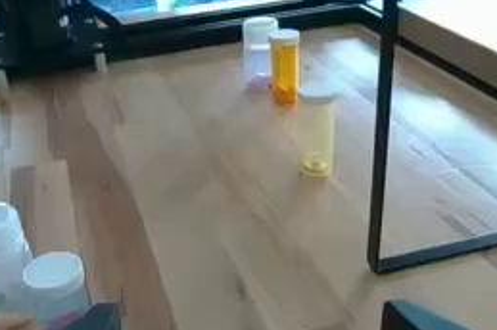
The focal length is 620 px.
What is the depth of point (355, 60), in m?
0.637
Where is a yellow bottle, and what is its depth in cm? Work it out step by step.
Pixel: (286, 37)
Endpoints: (284, 29), (284, 104)
Apparent size = 104 - 29 = 75 px
Actual size: about 6.4 cm
Distance = focal length * actual size / apparent size = 620 * 6.4 / 75 = 52.9 cm
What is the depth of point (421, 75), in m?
0.588
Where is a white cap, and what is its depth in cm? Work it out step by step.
Pixel: (56, 269)
Endpoints: (23, 274), (83, 274)
Apparent size = 83 - 23 = 60 px
Actual size: about 2.7 cm
Distance = focal length * actual size / apparent size = 620 * 2.7 / 60 = 27.9 cm
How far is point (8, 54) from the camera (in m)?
0.668
